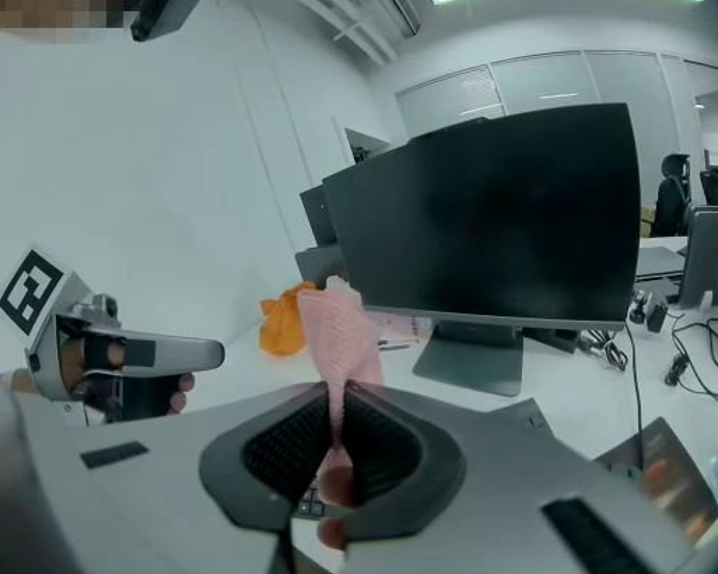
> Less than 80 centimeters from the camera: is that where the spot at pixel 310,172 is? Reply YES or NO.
NO
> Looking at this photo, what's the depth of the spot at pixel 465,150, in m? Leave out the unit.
0.265
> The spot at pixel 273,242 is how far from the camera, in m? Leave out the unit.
0.969
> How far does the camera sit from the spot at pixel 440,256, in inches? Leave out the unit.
14.1
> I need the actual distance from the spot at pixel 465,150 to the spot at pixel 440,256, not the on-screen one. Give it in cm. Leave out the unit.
17.3
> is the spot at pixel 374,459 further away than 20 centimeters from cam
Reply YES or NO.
NO
